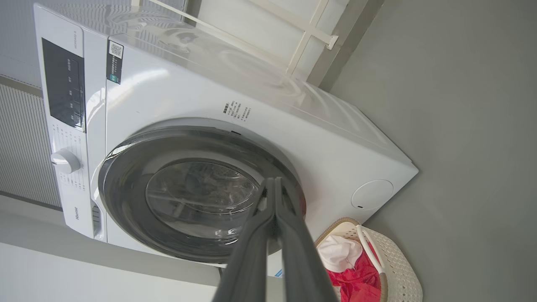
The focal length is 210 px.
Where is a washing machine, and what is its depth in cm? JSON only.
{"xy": [181, 121], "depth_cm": 35.7}
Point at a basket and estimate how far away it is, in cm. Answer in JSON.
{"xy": [400, 283], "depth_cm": 35.4}
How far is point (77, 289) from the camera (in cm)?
116.8
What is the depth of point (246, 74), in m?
0.433
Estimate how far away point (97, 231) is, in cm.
55.1
